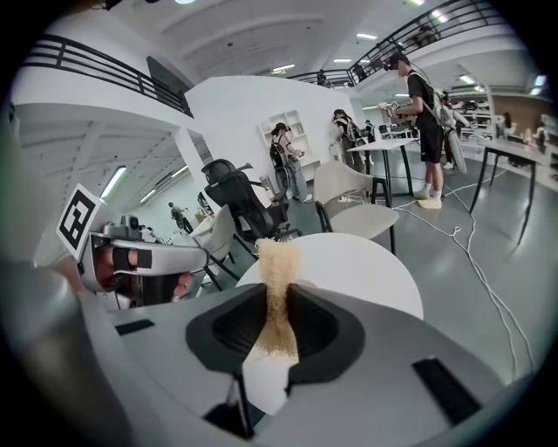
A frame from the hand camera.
Question: How far into the scene is point x=207, y=130, counting from the camera? In centimeters, please. Answer in a sentence.
Answer: The camera sees point x=207, y=130 at a depth of 266.1 cm.

Question: what depth is point x=278, y=251 at
In centimeters, please. Answer in a sentence.
Answer: Point x=278, y=251 has a depth from the camera of 10.6 cm.

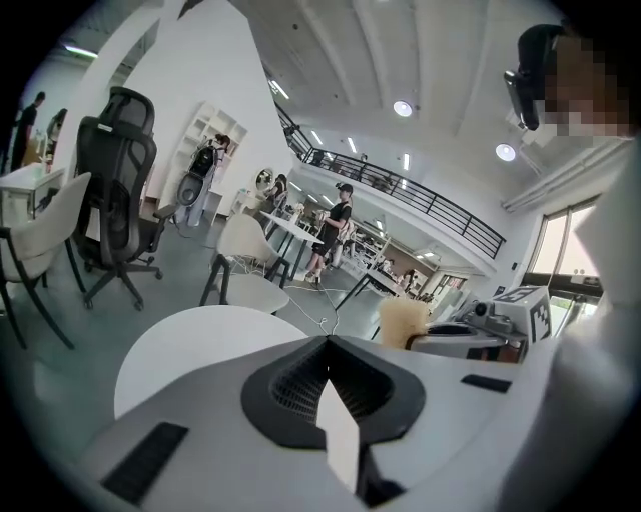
Question: How far into the scene is point x=390, y=188, counting from the camera? In centimeters, please. Answer in a sentence.
Answer: The camera sees point x=390, y=188 at a depth of 436.4 cm.

Question: what depth is point x=400, y=266 at
In centimeters, please. Answer in a sentence.
Answer: Point x=400, y=266 has a depth from the camera of 474.4 cm.

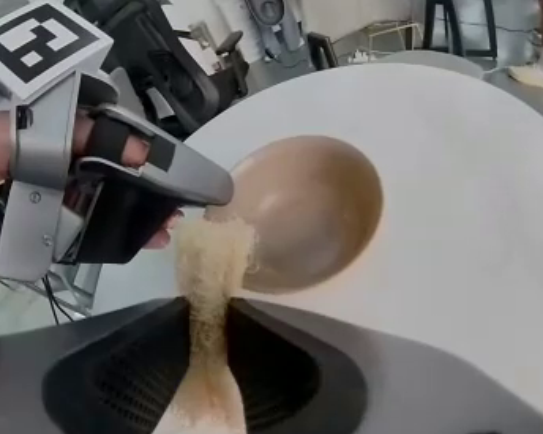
Question: How far into the scene is point x=13, y=322, counting from the camera? In centimeters, please. Answer in a sentence.
Answer: The camera sees point x=13, y=322 at a depth of 123.8 cm.

Question: what depth is point x=256, y=78 at
In centimeters, please. Answer in a sentence.
Answer: Point x=256, y=78 has a depth from the camera of 210.3 cm.

